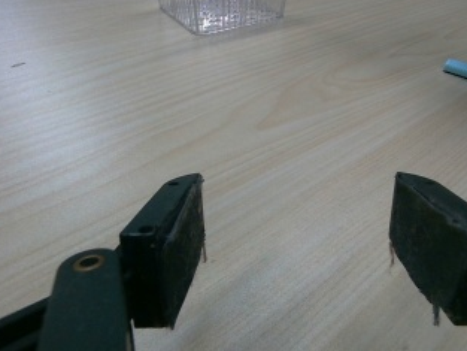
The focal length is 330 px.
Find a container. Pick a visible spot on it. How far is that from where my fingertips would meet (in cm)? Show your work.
Where the fingertips would meet: at (300, 193), depth ≈ 11.4 cm
Container: at (211, 12), depth ≈ 26.8 cm
Forward = object depth - fingertip depth = 26.8 - 11.4 = 15.4 cm
Right of the fingertips ≈ -6.1 cm
Down from the fingertips ≈ -14.0 cm
Distance = sqrt(forward^2 + right^2 + down^2) = sqrt(15.4^2 + (-6.1)^2 + (-14.0)^2) = 21.7 cm
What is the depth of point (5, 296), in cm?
11.3
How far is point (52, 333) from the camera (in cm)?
4.8
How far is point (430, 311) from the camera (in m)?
0.12
